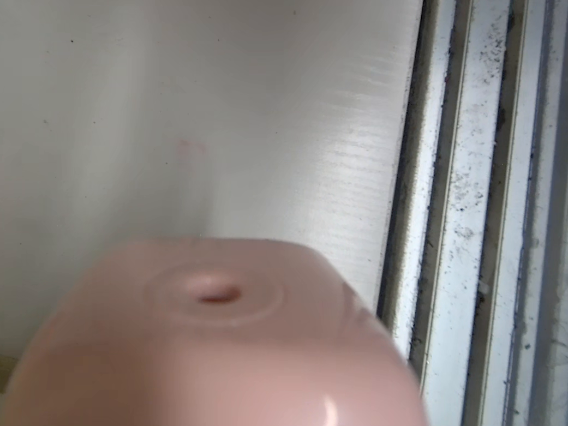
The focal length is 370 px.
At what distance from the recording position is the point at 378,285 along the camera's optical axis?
20.4 centimetres

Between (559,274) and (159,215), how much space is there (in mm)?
205

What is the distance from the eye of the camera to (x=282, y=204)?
0.635ft

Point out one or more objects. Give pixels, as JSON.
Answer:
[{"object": "sharpener", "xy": [210, 388]}]

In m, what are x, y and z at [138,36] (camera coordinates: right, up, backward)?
(-0.078, 0.089, -0.179)

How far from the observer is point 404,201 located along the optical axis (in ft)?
0.685

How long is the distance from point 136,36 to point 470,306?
217 millimetres

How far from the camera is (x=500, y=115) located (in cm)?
21.9

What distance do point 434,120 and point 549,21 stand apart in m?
0.085

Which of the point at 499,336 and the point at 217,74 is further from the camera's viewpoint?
the point at 499,336

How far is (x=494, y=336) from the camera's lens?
0.700 feet

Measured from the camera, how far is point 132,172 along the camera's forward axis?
0.177m

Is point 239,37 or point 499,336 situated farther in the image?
point 499,336

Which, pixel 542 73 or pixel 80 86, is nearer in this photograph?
pixel 80 86

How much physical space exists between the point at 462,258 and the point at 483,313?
0.093 ft

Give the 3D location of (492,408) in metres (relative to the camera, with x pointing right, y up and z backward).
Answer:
(0.097, -0.087, -0.211)

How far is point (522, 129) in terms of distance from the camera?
0.723 feet

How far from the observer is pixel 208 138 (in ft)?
0.609
